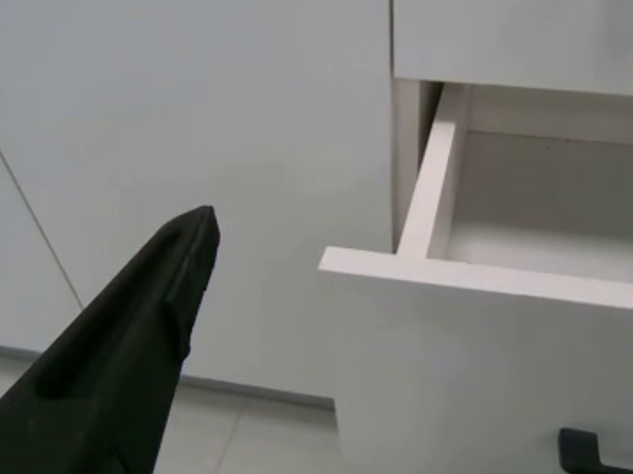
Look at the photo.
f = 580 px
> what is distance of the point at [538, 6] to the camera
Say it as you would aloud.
three hundred fifty-nine millimetres
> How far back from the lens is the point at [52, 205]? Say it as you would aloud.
five hundred ninety-eight millimetres
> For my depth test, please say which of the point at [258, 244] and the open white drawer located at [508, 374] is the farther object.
the point at [258, 244]
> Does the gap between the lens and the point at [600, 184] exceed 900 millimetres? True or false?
false
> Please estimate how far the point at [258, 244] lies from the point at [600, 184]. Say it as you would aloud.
three hundred fifty-seven millimetres
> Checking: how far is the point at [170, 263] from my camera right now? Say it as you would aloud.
one hundred thirteen millimetres
